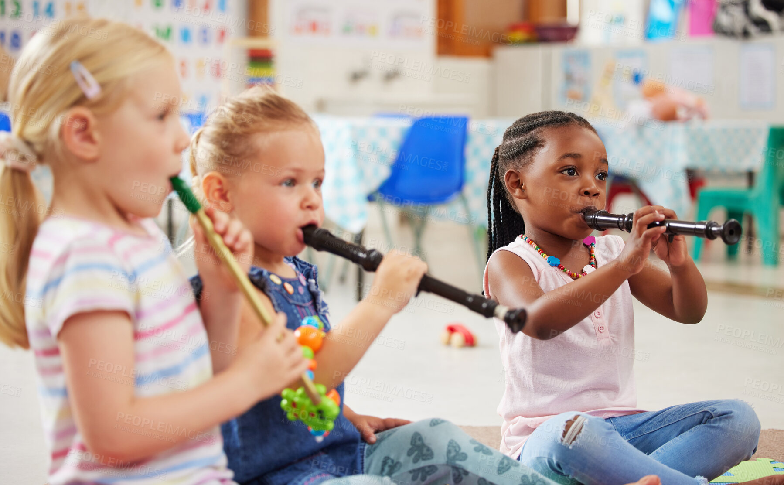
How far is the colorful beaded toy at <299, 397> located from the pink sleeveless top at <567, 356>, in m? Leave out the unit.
0.48
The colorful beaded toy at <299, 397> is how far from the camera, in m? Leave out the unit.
1.33
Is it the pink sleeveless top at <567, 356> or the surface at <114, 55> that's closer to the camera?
surface at <114, 55>
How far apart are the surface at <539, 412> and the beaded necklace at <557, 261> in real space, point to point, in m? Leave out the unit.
0.20
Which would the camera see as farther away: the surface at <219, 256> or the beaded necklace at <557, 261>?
beaded necklace at <557, 261>
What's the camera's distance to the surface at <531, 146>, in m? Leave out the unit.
1.74
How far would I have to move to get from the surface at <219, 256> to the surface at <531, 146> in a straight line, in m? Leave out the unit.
0.59
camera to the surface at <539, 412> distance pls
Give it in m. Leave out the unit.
1.67
